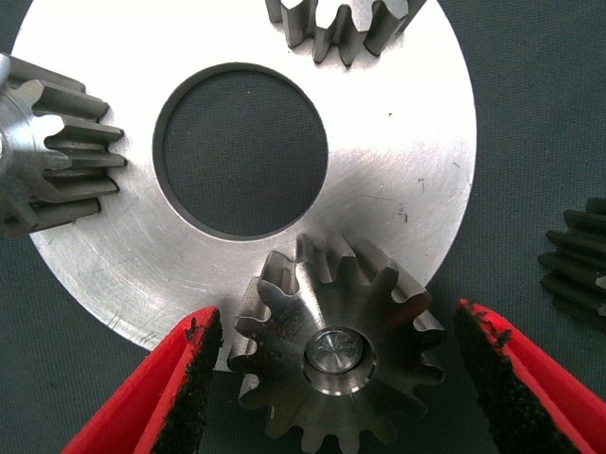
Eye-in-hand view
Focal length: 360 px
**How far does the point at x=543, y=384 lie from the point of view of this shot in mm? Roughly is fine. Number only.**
69

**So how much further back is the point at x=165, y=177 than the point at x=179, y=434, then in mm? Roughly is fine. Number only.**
46

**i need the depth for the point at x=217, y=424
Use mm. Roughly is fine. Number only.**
131

